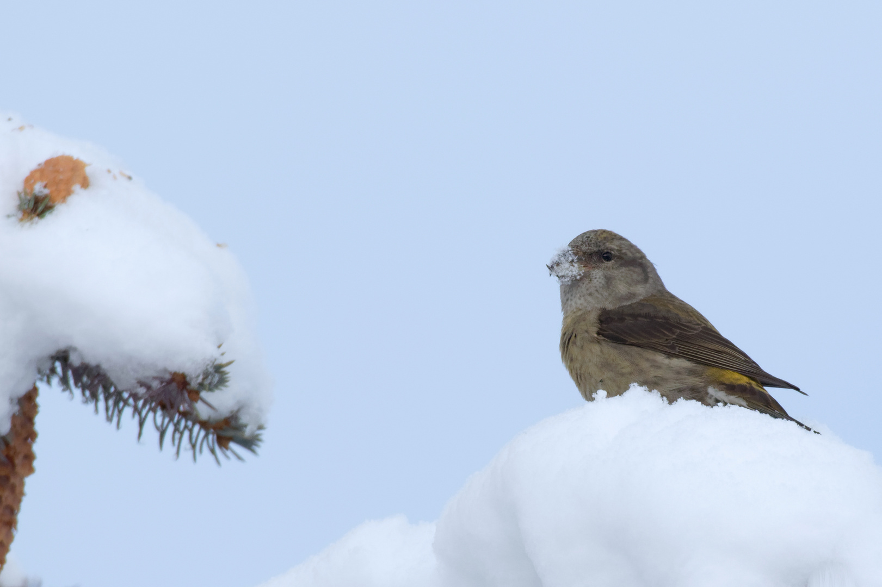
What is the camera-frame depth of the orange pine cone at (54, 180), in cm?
483.6
